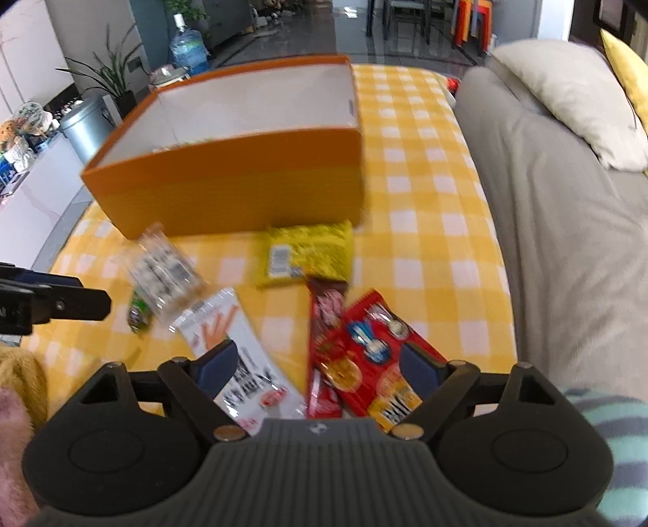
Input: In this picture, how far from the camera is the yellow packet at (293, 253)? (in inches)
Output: 10.8 in
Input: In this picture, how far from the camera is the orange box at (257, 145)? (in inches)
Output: 8.8 in
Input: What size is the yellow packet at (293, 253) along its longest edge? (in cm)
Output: 8.6 cm
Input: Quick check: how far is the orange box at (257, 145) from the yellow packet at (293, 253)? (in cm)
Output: 10.2 cm
